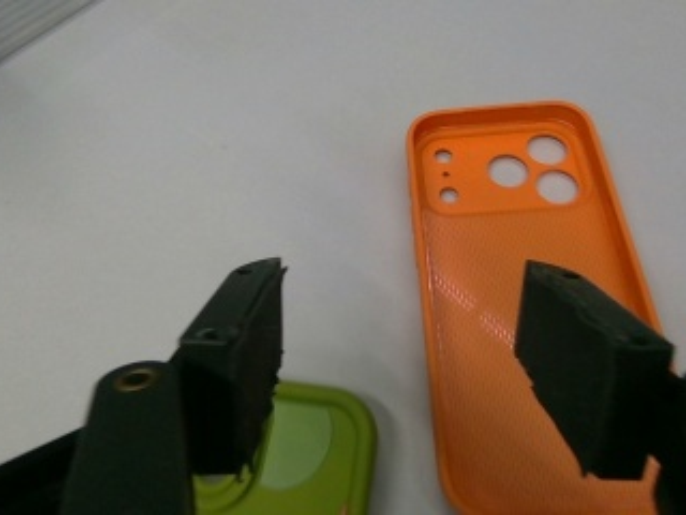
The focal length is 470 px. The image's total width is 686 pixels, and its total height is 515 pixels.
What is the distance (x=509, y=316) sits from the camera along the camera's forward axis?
16.1 centimetres

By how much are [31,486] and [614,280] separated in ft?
0.557

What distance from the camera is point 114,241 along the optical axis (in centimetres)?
20.3

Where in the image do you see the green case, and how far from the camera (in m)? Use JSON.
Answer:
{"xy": [316, 451], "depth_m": 0.141}

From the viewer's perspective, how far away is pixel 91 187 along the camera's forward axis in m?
0.220

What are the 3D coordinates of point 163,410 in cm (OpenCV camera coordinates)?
(-2.4, 2.0, 6.2)

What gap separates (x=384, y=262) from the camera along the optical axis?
0.586ft

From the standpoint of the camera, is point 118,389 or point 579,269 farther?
point 579,269

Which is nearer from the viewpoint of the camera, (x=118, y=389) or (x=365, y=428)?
(x=118, y=389)

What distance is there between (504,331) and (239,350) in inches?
4.48

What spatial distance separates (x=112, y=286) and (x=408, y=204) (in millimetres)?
125

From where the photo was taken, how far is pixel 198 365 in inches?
2.74

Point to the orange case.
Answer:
(524, 290)

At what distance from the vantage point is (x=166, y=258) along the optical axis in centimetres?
19.5

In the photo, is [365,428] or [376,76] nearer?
[365,428]

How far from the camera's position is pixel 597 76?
20.4 centimetres

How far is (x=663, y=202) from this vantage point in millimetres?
171

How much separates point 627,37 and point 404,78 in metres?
0.105

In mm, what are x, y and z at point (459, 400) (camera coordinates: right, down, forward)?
(38, 47, 151)
